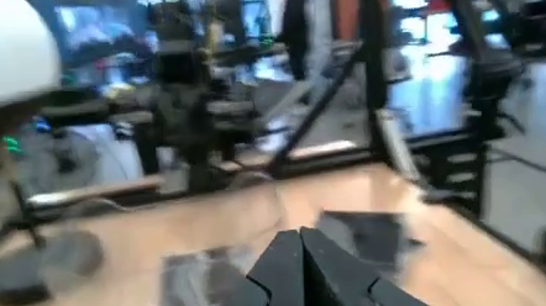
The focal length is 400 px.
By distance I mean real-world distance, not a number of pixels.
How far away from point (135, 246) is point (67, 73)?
79.6 cm

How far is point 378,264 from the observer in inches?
17.99

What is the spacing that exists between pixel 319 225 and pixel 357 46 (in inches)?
13.89

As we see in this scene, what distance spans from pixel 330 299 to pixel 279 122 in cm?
98.7

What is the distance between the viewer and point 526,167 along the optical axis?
107.72 inches

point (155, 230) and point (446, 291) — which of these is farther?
point (155, 230)

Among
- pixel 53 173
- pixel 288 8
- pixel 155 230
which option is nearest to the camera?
pixel 155 230

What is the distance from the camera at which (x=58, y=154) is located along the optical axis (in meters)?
3.164

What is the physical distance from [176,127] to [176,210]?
281 mm

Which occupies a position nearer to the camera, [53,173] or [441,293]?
[441,293]

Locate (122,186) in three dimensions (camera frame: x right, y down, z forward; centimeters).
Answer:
(-31.4, 7.1, 82.0)

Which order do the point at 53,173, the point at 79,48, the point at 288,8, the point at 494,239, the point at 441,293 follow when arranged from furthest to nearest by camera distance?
the point at 288,8 > the point at 53,173 > the point at 79,48 > the point at 494,239 > the point at 441,293

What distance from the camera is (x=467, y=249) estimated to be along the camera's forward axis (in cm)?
49.1

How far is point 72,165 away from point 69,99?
2.181 metres

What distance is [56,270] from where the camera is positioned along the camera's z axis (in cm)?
51.1

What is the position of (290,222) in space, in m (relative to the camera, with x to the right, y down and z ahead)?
(0.027, 0.107, 0.612)

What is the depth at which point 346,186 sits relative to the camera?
71.5 centimetres

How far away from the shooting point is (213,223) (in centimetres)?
63.7

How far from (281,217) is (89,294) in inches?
11.49

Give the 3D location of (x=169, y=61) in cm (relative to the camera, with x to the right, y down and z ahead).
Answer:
(-12.8, -11.3, 49.4)

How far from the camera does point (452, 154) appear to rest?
0.818 m

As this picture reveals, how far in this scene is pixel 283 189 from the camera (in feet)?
2.419

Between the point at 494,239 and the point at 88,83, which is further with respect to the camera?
the point at 88,83
